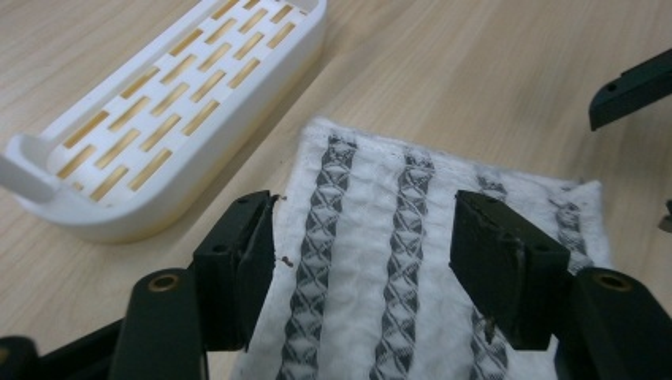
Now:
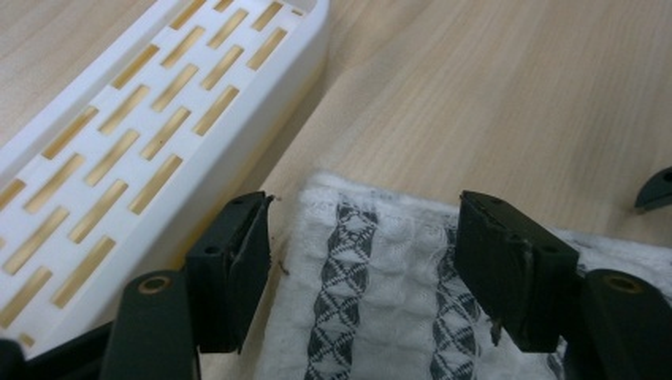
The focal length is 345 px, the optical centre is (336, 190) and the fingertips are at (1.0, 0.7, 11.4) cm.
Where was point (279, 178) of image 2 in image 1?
[286, 125]
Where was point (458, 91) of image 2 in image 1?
[419, 73]
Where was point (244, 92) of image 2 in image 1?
[262, 63]
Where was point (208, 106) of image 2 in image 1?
[238, 71]
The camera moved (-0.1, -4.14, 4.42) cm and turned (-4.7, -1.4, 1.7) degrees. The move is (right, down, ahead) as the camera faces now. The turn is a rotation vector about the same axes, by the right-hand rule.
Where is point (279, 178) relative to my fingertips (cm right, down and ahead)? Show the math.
In image 1: (286, 125)
Lens distortion: small
With the camera's turn undone = (286, 125) rotated by (4.7, 1.4, -1.7) degrees = (291, 97)
Shift in y = 97 - 178 = -81 px
Pixels from centre = 97 - 190 = -93 px
Depth = (focal length · move down - pixels from centre · move ahead) / shift = (345 · (-4.14) - (-93) · 4.42) / (-81) = (-1428.3 - (-411.06)) / (-81) = -1017.24 / (-81) = 12.6 cm
Right of the camera = (x - centre x) · depth / focal length = (279 - 336) · 12.6 / 345 = -2.1 cm
Down from the camera = (y - centre y) · depth / focal length = (178 - 190) · 12.6 / 345 = -0.4 cm
From the fingertips = (right, down, depth) - fingertips = (-2.1, -0.4, 12.6) - (1.0, 0.7, 11.4) = (-3.1, -1.1, 1.2) cm
Between the fingers? no
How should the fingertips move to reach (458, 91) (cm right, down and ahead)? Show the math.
In image 1: (419, 73)
Lens distortion: small
With the camera's turn undone = (419, 73) rotated by (4.7, 1.4, -1.7) degrees = (427, 37)
Shift in y = 37 - 91 = -54 px
Pixels from centre = 37 - 190 = -153 px
Depth = (focal length · move down - pixels from centre · move ahead) / shift = (345 · (-4.14) - (-153) · 4.42) / (-54) = (-1428.3 - (-676.26)) / (-54) = -752.04 / (-54) = 13.9 cm
Right of the camera = (x - centre x) · depth / focal length = (458 - 336) · 13.9 / 345 = 4.9 cm
Down from the camera = (y - centre y) · depth / focal length = (91 - 190) · 13.9 / 345 = -4.0 cm
From the fingertips = (right, down, depth) - fingertips = (4.9, -4.0, 13.9) - (1.0, 0.7, 11.4) = (3.9, -4.7, 2.5) cm
Between the fingers? no
